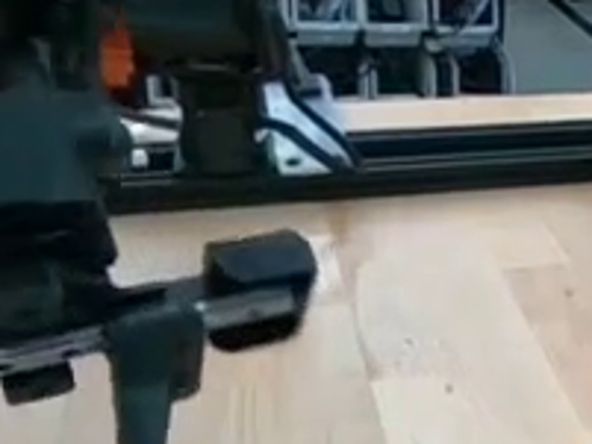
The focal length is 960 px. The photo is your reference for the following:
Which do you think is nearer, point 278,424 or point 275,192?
point 278,424

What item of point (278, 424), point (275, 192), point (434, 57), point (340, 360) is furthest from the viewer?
point (434, 57)

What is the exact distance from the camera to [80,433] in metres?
0.461

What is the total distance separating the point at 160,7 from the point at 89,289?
295 mm

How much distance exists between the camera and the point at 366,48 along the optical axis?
2.263 m

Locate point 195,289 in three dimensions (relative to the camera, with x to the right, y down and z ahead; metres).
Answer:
(-0.032, 0.024, 0.350)

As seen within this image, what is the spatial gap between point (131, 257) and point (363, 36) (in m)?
1.715

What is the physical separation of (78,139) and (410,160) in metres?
0.414

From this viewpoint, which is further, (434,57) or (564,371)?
(434,57)

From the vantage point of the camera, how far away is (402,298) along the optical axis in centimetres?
54.6

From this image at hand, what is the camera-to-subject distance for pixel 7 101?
0.966 ft

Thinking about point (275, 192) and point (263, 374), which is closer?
point (263, 374)

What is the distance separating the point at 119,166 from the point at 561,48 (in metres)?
3.287

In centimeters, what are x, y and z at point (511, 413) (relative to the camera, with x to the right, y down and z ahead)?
(10.1, 9.1, 44.5)

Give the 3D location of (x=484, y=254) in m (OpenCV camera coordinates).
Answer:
(0.116, 0.019, 0.587)

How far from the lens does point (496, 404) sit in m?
0.453

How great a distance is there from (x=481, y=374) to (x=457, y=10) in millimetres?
1906

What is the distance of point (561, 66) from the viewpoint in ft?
10.436

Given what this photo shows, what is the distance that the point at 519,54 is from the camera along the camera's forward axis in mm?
3305

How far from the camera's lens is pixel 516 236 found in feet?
1.983

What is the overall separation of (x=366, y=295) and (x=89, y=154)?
282 mm

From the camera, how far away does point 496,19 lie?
2253 millimetres

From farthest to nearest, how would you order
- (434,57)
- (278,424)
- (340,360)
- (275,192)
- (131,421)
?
(434,57) > (275,192) > (340,360) > (278,424) > (131,421)
